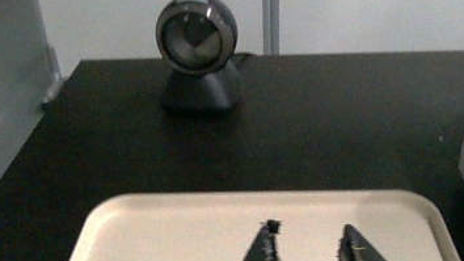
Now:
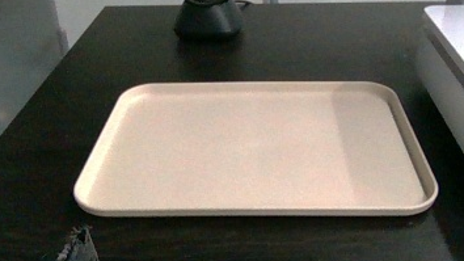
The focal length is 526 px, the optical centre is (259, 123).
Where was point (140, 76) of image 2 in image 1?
[119, 168]
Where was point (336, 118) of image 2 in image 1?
hidden
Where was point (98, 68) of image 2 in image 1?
[67, 159]
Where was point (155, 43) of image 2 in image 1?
[137, 119]
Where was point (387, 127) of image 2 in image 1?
out of view
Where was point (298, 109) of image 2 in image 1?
[314, 233]
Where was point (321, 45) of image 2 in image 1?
[338, 120]
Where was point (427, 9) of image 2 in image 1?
out of view
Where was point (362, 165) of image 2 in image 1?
out of view
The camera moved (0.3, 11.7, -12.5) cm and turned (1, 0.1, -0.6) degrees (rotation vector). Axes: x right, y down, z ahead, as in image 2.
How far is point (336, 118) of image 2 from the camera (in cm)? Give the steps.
In image 1: hidden, so can't triangulate
Depth by eye ≈ 54.9 cm
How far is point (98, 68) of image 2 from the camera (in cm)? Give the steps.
In image 1: (67, 159)
Lens distortion: small
With the camera's turn undone = (67, 159) rotated by (-1, -0.1, 0.6) degrees = (65, 166)
Shift in y = 166 - 68 = 98 px
Pixels from centre = 166 - 123 = 43 px
Depth = (focal length · move down - pixels from centre · move ahead) / shift = (526 · 11.7 - 43 · (-12.5)) / 98 = (6154.2 - (-537.5)) / 98 = 6691.7 / 98 = 68.3 cm
